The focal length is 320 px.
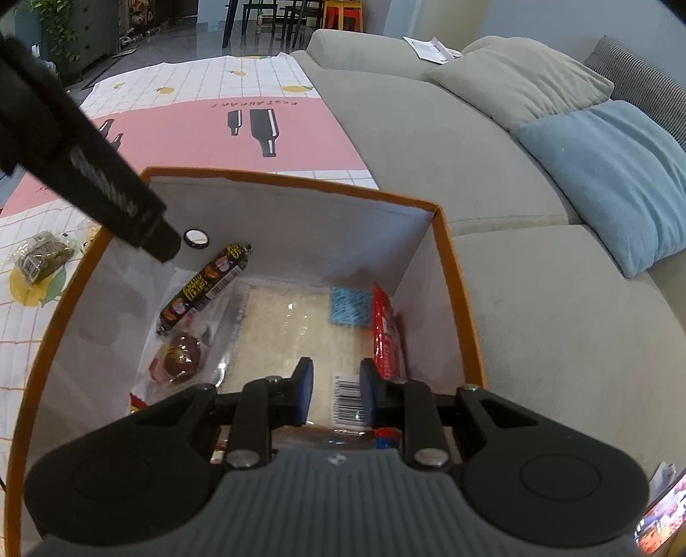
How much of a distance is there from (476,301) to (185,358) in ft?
0.920

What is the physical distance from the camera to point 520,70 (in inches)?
24.48

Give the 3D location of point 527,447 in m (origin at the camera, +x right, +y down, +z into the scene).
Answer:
(0.040, 0.034, 0.053)

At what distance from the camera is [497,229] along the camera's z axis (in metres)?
0.401

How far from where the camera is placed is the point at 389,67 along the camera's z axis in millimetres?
826

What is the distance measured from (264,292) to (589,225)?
0.575m

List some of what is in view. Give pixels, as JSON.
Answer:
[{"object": "blue cushion", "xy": [608, 180]}]

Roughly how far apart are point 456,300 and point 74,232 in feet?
1.269

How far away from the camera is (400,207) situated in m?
0.208

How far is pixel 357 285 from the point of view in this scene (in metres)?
0.269

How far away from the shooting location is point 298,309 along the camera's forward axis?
0.749 feet

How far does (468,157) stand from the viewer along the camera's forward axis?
50.4cm

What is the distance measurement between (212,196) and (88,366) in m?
0.136

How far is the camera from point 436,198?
411mm

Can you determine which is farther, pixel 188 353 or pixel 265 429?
pixel 188 353

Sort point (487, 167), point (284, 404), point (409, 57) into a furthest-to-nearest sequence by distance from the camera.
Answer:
point (409, 57) > point (487, 167) > point (284, 404)

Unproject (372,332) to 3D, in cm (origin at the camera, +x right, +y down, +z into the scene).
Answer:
(2.5, 3.2, 23.3)

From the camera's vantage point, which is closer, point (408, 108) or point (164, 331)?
point (164, 331)
